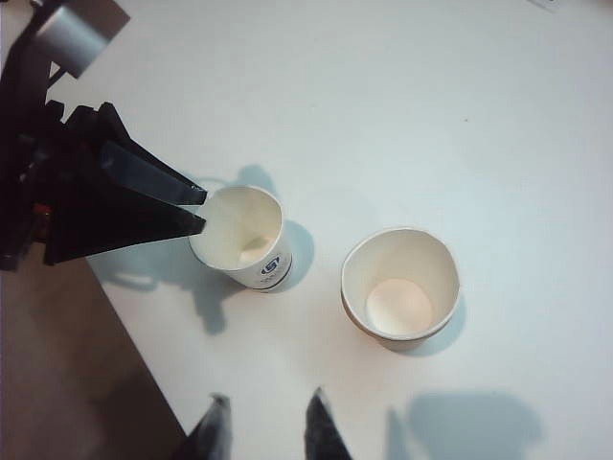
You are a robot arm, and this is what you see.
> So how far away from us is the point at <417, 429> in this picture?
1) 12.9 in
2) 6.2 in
1) 12.9 in
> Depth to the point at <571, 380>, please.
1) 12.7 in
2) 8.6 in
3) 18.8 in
1) 12.7 in
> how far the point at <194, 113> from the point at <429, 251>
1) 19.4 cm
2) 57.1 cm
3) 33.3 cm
3) 33.3 cm
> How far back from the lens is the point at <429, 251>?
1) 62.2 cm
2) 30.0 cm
2) 30.0 cm
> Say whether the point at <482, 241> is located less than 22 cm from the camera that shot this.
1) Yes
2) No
2) No
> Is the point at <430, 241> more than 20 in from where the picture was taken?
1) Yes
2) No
2) No
